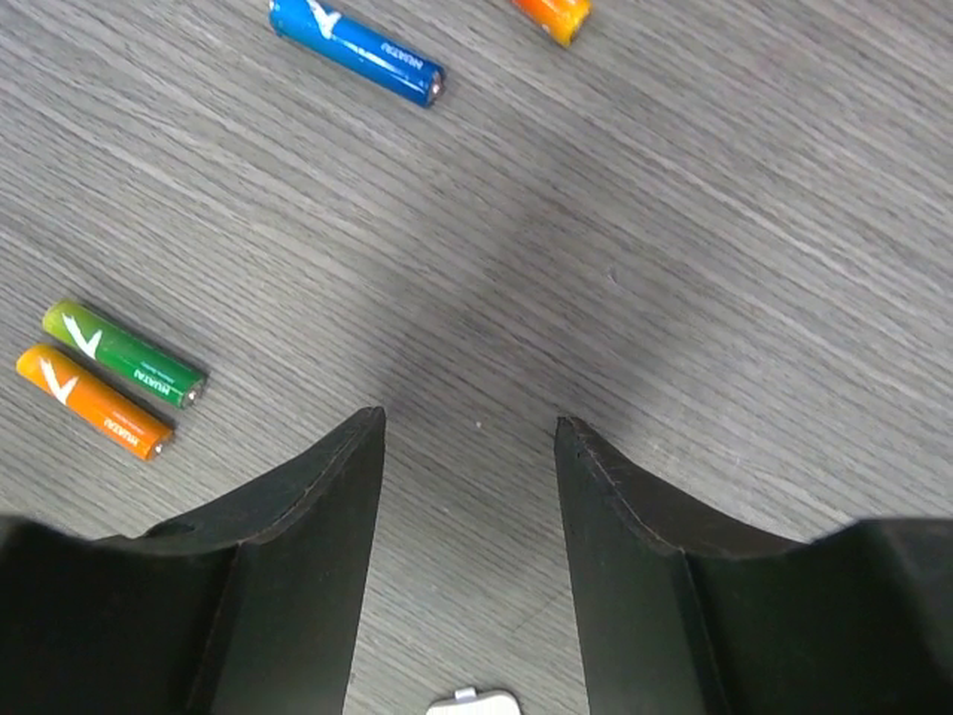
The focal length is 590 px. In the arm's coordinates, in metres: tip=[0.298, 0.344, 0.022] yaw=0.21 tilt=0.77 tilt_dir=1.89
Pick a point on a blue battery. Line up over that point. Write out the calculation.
Blue battery: pixel (316, 26)
Spot straight below the gripper: (469, 423)
Offset right in the image ≈ -0.034 m
Offset up in the image ≈ 0.095 m
Image right, in the arm's axes = (cos(yaw), sin(yaw)) = (cos(0.21), sin(0.21)) = (0.978, 0.208)
Image up, in the arm's axes = (-sin(yaw), cos(yaw)) = (-0.208, 0.978)
Move = offset right * image right + offset up * image up = -0.034 * (0.978, 0.208) + 0.095 * (-0.208, 0.978) = (-0.053, 0.086) m
Goal = tip + move = (0.298, 0.344) + (-0.053, 0.086) = (0.245, 0.430) m
Length of the move = sqrt((-0.053)^2 + 0.086^2) = 0.101 m
Lined up before moving (within 0.02 m)? 0.101 >= 0.02, so no
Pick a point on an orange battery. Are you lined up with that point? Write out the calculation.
Orange battery: pixel (45, 365)
Spot straight below the gripper: (469, 423)
Offset right in the image ≈ -0.111 m
Offset up in the image ≈ 0.015 m
Image right, in the arm's axes = (cos(yaw), sin(yaw)) = (cos(0.21), sin(0.21)) = (0.978, 0.208)
Image up, in the arm's axes = (-sin(yaw), cos(yaw)) = (-0.208, 0.978)
Move = offset right * image right + offset up * image up = -0.111 * (0.978, 0.208) + 0.015 * (-0.208, 0.978) = (-0.112, -0.008) m
Goal = tip + move = (0.298, 0.344) + (-0.112, -0.008) = (0.186, 0.336) m
Length of the move = sqrt((-0.112)^2 + (-0.008)^2) = 0.112 m
Lined up (within 0.02 m)? 0.112 >= 0.02, so no
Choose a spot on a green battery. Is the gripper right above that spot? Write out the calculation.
Green battery: pixel (124, 353)
Spot straight below the gripper: (469, 423)
Offset right in the image ≈ -0.088 m
Offset up in the image ≈ 0.018 m
Image right, in the arm's axes = (cos(yaw), sin(yaw)) = (cos(0.21), sin(0.21)) = (0.978, 0.208)
Image up, in the arm's axes = (-sin(yaw), cos(yaw)) = (-0.208, 0.978)
Move = offset right * image right + offset up * image up = -0.088 * (0.978, 0.208) + 0.018 * (-0.208, 0.978) = (-0.090, -0.001) m
Goal = tip + move = (0.298, 0.344) + (-0.090, -0.001) = (0.208, 0.343) m
Length of the move = sqrt((-0.090)^2 + (-0.001)^2) = 0.090 m
Lined up (within 0.02 m)? 0.090 >= 0.02, so no
